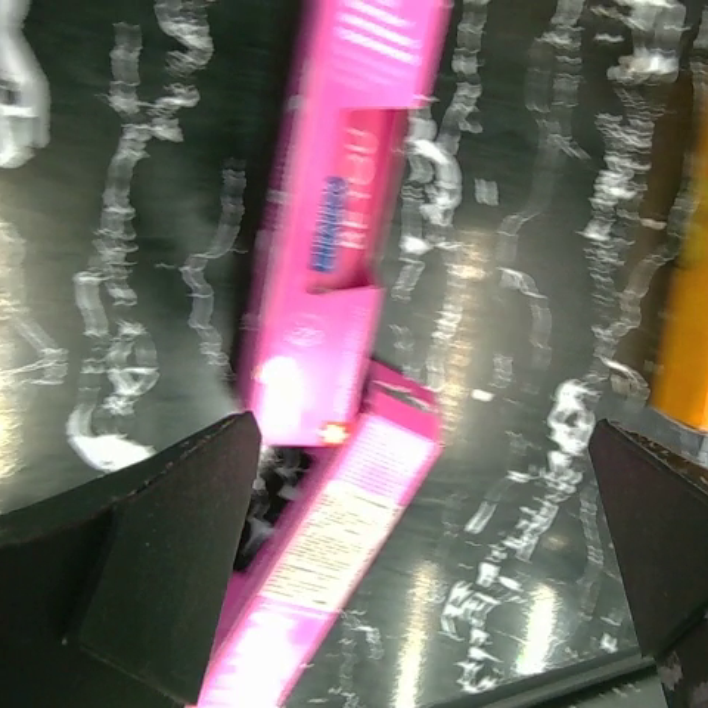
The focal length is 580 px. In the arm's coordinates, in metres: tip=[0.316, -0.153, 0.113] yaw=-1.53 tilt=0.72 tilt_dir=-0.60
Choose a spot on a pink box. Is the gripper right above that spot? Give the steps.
Pink box: pixel (369, 58)
Going straight down, the gripper lands at: (341, 359)
Gap right in the picture ≈ 0.012 m
Gap up in the picture ≈ 0.100 m
Picture right, in the arm's axes = (cos(yaw), sin(yaw)) = (cos(-1.53), sin(-1.53)) = (0.041, -0.999)
Picture up, in the arm's axes = (-sin(yaw), cos(yaw)) = (0.999, 0.041)
Move = gap right × picture right + gap up × picture up = 0.012 × (0.041, -0.999) + 0.100 × (0.999, 0.041) = (0.100, -0.008) m
New position = tip + move = (0.316, -0.153) + (0.100, -0.008) = (0.416, -0.161) m
Distance to move = √(0.100² + (-0.008)²) = 0.100 m
Lined up (within 0.02 m)? 0.100 ≥ 0.02, so no
